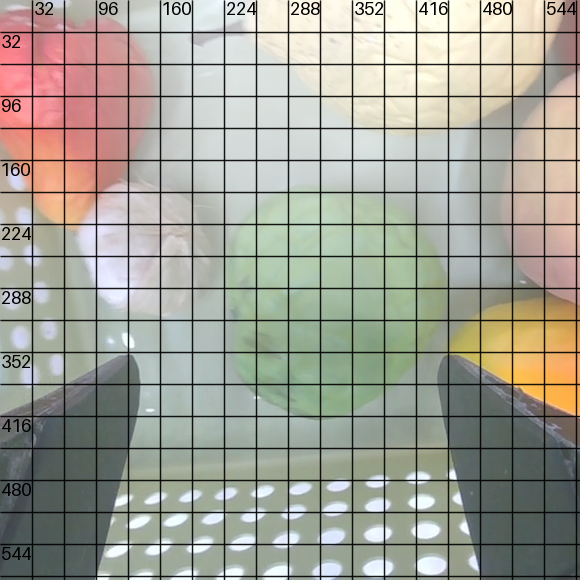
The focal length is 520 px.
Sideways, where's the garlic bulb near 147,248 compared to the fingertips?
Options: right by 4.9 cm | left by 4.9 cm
left by 4.9 cm
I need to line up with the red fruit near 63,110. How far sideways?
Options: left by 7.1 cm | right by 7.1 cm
left by 7.1 cm
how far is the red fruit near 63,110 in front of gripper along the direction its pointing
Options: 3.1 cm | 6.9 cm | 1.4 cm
6.9 cm
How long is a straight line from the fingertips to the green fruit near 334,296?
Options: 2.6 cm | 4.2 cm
2.6 cm
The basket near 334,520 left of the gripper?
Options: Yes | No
No
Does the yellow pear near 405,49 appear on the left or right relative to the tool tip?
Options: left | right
right
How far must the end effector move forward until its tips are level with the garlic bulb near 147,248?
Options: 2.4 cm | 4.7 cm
4.7 cm
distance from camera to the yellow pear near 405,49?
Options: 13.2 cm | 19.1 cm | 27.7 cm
13.2 cm
